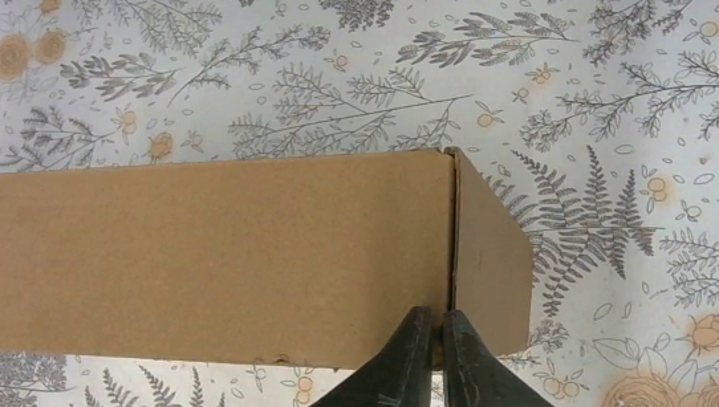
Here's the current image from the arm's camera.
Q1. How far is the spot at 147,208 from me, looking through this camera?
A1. Roughly 186 mm

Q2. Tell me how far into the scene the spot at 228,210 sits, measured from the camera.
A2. Roughly 177 mm

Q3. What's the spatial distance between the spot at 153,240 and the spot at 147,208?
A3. Roughly 10 mm

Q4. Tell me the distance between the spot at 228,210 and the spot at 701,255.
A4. Roughly 244 mm

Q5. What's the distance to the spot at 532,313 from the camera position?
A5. Roughly 310 mm

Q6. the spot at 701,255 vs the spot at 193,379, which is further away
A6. The spot at 193,379

